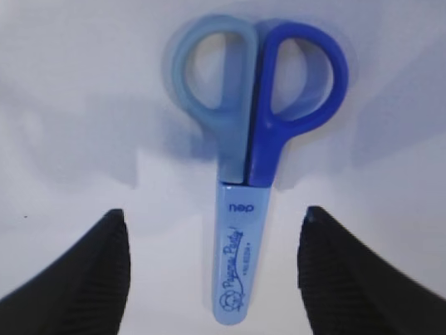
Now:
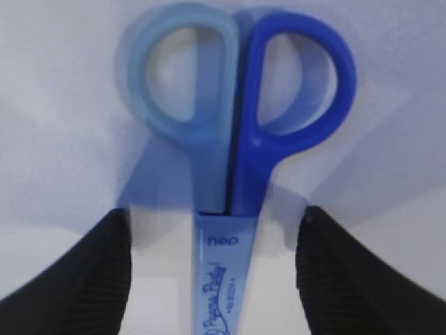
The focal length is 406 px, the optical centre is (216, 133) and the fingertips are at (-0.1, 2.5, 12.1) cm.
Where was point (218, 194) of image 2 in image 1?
[238, 166]
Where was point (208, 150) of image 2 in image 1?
[231, 132]
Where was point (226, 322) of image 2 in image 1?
[242, 283]
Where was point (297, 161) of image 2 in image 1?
[303, 145]
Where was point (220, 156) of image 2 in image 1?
[241, 136]
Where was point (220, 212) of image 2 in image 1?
[239, 182]
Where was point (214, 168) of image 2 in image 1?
[236, 146]
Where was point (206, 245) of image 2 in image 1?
[227, 209]
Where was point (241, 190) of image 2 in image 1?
[257, 165]
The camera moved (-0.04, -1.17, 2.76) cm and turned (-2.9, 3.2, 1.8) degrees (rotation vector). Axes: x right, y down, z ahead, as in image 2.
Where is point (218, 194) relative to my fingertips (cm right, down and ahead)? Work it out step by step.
In image 1: (238, 166)
Lens distortion: small
Corrected for the turn = (238, 166) rotated by (2.9, -3.2, -1.8) degrees = (216, 145)
Disparity in y = 145 - 194 = -49 px
Pixels from centre = 145 - 133 = 12 px
Depth = (focal length · move down - pixels from centre · move ahead) / disparity = (406 · (-1.17) - 12 · 2.76) / (-49) = (-475.02 - 33.12) / (-49) = -508.14 / (-49) = 10.4 cm
Right of the camera = (x - centre x) · depth / focal length = (218 - 216) · 10.4 / 406 = 0.1 cm
Down from the camera = (y - centre y) · depth / focal length = (194 - 133) · 10.4 / 406 = 1.6 cm
Offset = (right, down, depth) - fingertips = (0.1, 1.6, 10.4) - (-0.1, 2.5, 12.1) = (0.2, -0.9, -1.7) cm
If I closed now, would that point be between the fingertips? maybe
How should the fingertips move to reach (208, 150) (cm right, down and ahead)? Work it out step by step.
In image 1: (231, 132)
Lens distortion: small
Corrected for the turn = (231, 132) rotated by (2.9, -3.2, -1.8) degrees = (208, 111)
Disparity in y = 111 - 150 = -39 px
Pixels from centre = 111 - 133 = -22 px
Depth = (focal length · move down - pixels from centre · move ahead) / disparity = (406 · (-1.17) - (-22) · 2.76) / (-39) = (-475.02 - (-60.72)) / (-39) = -414.3 / (-39) = 10.6 cm
Right of the camera = (x - centre x) · depth / focal length = (208 - 216) · 10.6 / 406 = -0.2 cm
Down from the camera = (y - centre y) · depth / focal length = (150 - 133) · 10.6 / 406 = 0.4 cm
Offset = (right, down, depth) - fingertips = (-0.2, 0.4, 10.6) - (-0.1, 2.5, 12.1) = (-0.1, -2.1, -1.5) cm
If I closed now, would that point be between the fingertips? no
